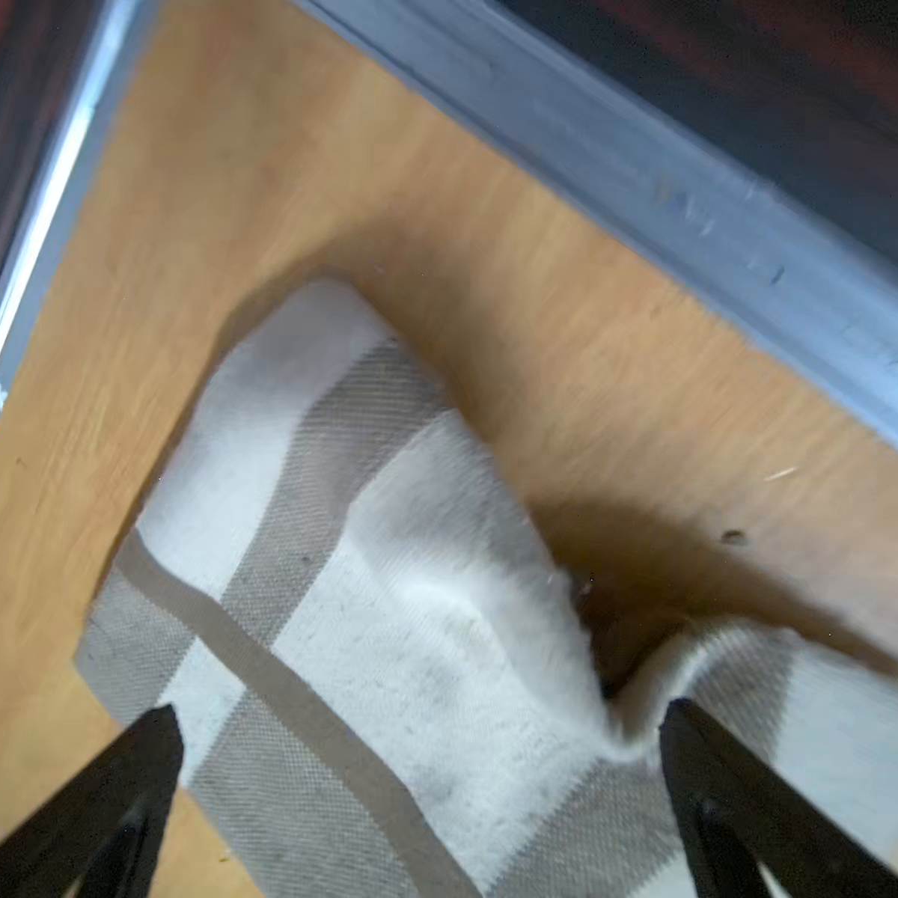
With 4 cm more along my pointing direction, would I still be short of the brown striped cloth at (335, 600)? Return a boolean.
true
Whether the brown striped cloth is to the gripper's right. Return a boolean.
false
